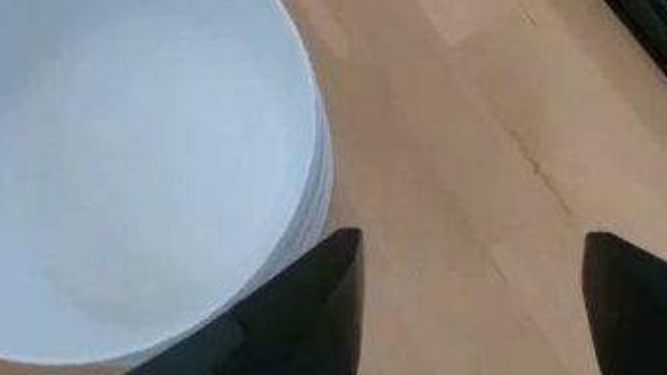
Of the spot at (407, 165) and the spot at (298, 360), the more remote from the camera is the spot at (407, 165).
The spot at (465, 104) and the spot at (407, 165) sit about 4.8 cm from each other.
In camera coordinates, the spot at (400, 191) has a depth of 33.4 cm.
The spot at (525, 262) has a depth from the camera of 31.8 cm.
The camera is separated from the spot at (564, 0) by 36.1 cm.
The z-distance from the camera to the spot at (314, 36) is 36.4 cm.
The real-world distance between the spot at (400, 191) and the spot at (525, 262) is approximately 7.3 cm.
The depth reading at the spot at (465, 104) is 34.6 cm.
